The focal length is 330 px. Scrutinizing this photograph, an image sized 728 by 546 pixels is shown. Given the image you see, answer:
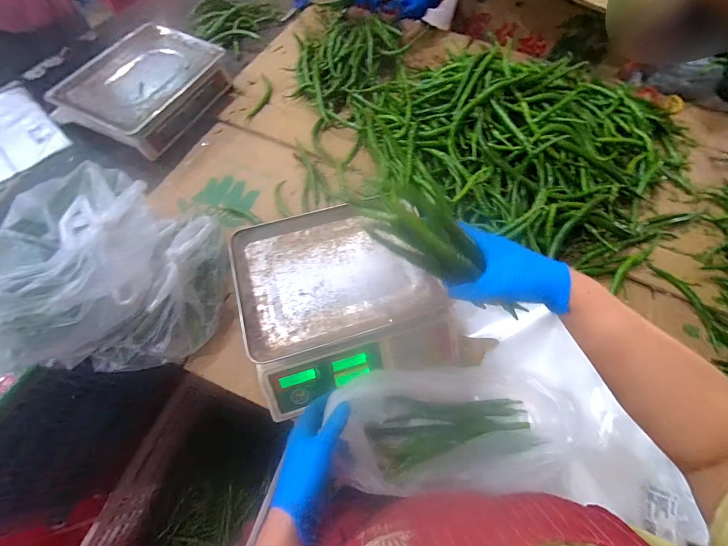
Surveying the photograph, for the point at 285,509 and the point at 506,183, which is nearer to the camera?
the point at 285,509

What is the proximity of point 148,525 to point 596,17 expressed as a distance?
6.717 feet

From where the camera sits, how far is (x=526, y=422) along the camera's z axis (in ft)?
1.774

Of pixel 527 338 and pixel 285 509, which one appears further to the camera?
pixel 527 338

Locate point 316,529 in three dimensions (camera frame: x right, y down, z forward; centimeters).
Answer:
(-5.0, 26.9, 34.8)

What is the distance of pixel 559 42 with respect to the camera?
3.354ft

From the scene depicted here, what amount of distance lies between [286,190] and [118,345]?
0.422 metres

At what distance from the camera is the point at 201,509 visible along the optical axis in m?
1.145

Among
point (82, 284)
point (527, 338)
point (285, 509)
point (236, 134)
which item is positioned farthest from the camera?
point (236, 134)

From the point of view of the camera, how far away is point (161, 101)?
75.2cm

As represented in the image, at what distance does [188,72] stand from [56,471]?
100.5 centimetres

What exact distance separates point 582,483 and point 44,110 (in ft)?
4.590

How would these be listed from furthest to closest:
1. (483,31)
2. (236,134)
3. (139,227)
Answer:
(483,31) → (236,134) → (139,227)

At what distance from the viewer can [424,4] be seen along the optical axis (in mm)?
948

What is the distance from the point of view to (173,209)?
0.701 m

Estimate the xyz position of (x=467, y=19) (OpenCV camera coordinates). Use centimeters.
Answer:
(34.5, -84.7, 110.8)

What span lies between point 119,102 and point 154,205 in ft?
0.811

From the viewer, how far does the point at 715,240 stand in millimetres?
720

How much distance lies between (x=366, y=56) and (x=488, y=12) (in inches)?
20.54

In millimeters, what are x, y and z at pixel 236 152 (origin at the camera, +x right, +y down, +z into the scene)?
(-298, -282, 776)

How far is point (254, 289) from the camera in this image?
0.527 metres

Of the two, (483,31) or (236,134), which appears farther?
(483,31)

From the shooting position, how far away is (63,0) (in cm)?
89.0
